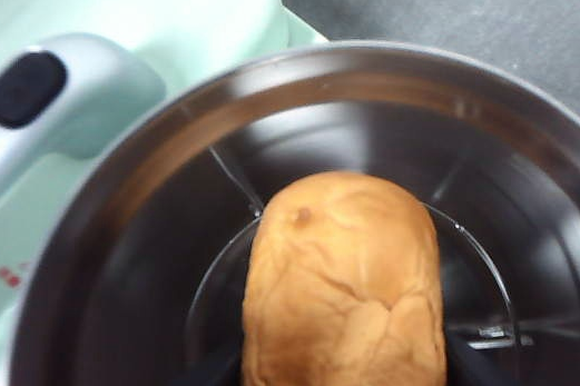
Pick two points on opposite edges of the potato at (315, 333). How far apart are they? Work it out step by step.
True size ~ 3.9 cm
Endpoints: (244, 333), (443, 333)
Apparent size = 443 - 244 = 199 px
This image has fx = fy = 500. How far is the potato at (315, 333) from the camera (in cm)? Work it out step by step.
Distance = focal length * true size / apparent size = 500 * 3.9 / 199 = 9.8 cm
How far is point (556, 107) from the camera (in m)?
0.109
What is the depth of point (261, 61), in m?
0.112
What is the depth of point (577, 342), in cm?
13.0
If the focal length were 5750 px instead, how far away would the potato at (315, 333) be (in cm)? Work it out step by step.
Distance = focal length * true size / apparent size = 5750 * 3.9 / 199 = 112.7 cm
